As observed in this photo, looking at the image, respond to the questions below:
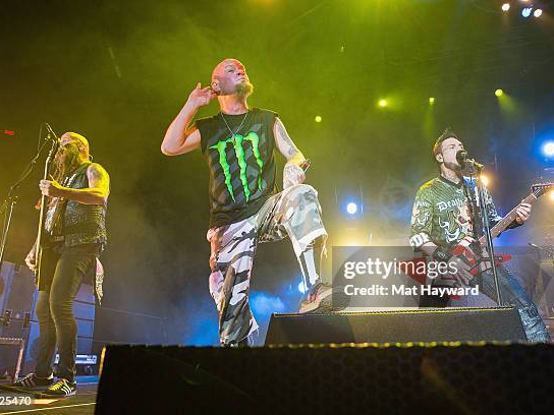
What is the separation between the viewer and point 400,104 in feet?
23.0

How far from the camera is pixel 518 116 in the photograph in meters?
7.13

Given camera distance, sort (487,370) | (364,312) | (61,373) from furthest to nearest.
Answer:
(61,373)
(364,312)
(487,370)

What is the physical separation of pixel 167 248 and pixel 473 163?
474 centimetres

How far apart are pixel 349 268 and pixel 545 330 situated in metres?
1.79

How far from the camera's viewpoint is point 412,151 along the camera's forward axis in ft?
22.8

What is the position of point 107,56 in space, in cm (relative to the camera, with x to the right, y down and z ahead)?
(-188, -168, 460)

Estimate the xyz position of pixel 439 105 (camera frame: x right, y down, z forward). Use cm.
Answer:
(276, -174, 707)

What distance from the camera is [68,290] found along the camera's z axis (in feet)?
10.2

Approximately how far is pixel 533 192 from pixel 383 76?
129 inches

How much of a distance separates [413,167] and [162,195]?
4.05 m

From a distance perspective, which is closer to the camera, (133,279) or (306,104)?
(306,104)

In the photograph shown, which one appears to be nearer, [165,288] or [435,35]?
[435,35]

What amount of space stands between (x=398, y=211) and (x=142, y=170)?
4.31 metres

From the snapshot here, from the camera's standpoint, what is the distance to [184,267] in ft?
23.8

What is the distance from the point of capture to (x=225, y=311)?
292cm

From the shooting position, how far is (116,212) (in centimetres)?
564

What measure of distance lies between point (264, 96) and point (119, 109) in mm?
1715

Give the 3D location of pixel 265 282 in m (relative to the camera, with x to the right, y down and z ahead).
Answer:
(-0.27, 1.70, 9.40)

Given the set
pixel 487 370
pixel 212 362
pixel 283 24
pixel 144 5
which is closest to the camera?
pixel 487 370

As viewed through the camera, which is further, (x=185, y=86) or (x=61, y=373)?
(x=185, y=86)

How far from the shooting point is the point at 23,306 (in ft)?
20.1

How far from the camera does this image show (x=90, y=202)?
3.35m
